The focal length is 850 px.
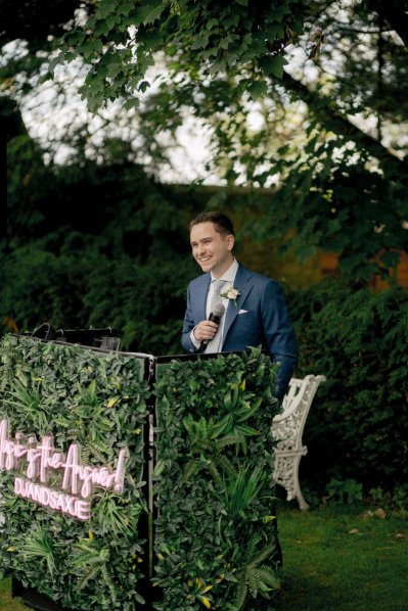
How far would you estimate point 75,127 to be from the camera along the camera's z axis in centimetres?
1436

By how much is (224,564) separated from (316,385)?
3579mm

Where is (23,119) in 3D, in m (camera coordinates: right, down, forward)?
(-2.95, -3.04, 13.88)

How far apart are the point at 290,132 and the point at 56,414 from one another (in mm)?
7403

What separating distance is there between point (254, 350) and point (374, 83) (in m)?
6.70

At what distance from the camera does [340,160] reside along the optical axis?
9118mm

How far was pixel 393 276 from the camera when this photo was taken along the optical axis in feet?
30.0

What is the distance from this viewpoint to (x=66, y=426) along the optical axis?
469cm

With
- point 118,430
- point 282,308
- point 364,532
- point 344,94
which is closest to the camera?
point 118,430

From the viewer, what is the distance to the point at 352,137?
9079 millimetres

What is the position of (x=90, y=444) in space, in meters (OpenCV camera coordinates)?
(-0.60, 0.74, 4.52)

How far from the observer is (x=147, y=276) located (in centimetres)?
975

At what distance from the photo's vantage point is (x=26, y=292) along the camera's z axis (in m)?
10.8

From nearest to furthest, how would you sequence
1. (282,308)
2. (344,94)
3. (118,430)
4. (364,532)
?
(118,430)
(282,308)
(364,532)
(344,94)

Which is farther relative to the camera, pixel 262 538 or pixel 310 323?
pixel 310 323

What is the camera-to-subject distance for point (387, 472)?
7911 mm

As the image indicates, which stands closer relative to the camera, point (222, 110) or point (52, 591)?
point (52, 591)

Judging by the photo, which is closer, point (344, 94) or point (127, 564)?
point (127, 564)

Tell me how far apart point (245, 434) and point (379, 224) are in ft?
16.3

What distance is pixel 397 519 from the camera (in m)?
7.49

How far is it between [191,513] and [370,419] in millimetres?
3897

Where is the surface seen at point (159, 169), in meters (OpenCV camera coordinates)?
(-0.84, -2.54, 15.88)

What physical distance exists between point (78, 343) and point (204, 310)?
0.80 m
